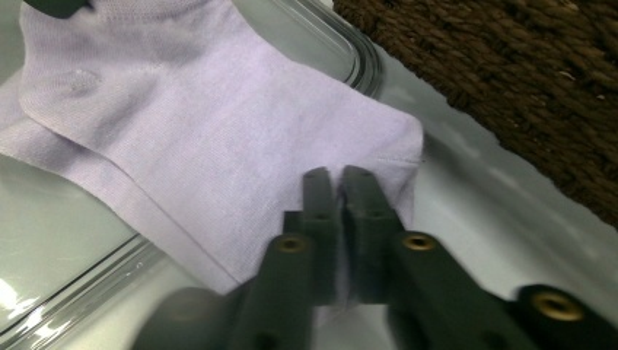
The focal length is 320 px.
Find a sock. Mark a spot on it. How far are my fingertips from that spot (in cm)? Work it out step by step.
Where the fingertips would meet: pixel (333, 192), depth ≈ 11.2 cm
Sock: pixel (204, 131), depth ≈ 11.1 cm
Ahead = object depth - fingertip depth = 11.1 - 11.2 = -0.1 cm
Right of the fingertips ≈ -4.5 cm
Down from the fingertips ≈ -2.1 cm
Straight-line distance = √(ahead² + right² + down²) = √((-0.1)² + (-4.5)² + (-2.1)²) = 5.0 cm
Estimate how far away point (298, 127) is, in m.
0.11
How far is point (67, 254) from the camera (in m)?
0.11
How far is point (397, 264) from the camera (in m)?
0.06
